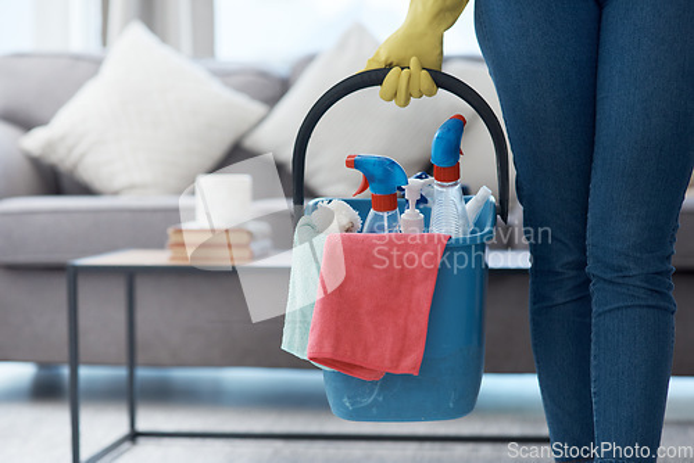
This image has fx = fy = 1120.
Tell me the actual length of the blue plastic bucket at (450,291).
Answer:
1.4 ft.
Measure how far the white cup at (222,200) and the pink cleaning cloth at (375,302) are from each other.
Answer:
2.2 ft.
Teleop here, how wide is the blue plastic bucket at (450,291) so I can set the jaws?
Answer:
0.8 ft.
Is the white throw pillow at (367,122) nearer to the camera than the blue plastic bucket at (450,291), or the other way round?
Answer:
The blue plastic bucket.
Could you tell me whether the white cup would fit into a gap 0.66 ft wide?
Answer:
Yes.
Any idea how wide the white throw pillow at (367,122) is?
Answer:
1.2 ft.
